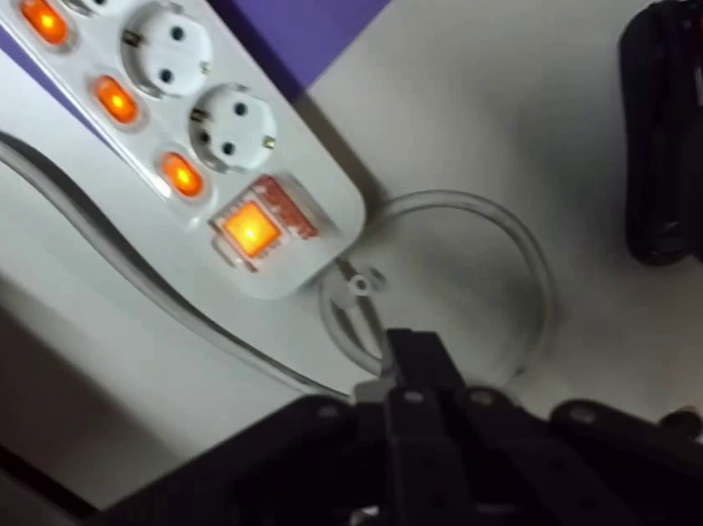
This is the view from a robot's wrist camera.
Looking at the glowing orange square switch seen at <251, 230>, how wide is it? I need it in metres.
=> 0.021 m
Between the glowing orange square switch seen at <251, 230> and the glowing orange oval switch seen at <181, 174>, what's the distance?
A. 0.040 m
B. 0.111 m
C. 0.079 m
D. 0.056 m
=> A
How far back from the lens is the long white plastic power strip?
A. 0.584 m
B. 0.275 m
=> B
